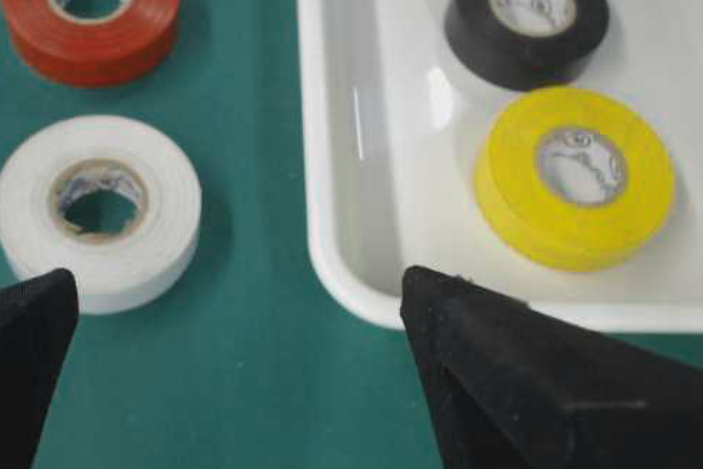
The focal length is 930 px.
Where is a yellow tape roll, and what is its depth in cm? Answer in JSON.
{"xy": [576, 180], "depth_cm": 36.9}
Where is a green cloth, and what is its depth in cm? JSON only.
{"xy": [233, 421], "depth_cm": 32.4}
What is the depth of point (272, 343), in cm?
33.8
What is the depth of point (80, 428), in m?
0.319
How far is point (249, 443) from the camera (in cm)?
32.0
